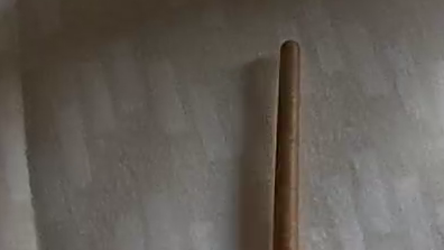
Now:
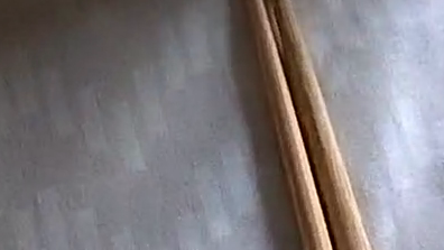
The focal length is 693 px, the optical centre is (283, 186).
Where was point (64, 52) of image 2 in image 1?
[367, 8]
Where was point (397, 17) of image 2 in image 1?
out of view
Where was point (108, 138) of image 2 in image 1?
[426, 103]
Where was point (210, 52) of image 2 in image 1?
out of view
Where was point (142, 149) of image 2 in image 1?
out of view
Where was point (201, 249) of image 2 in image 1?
out of view
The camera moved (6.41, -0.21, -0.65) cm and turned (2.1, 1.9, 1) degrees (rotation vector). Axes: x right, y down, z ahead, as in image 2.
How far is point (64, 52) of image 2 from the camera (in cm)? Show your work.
Same point in image 1: (367, 8)
Lens distortion: too large to triangulate
Estimated depth ≈ 15.5 cm
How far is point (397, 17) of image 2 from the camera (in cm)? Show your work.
Same point in image 1: out of view, so can't triangulate
Estimated depth ≈ 16.3 cm
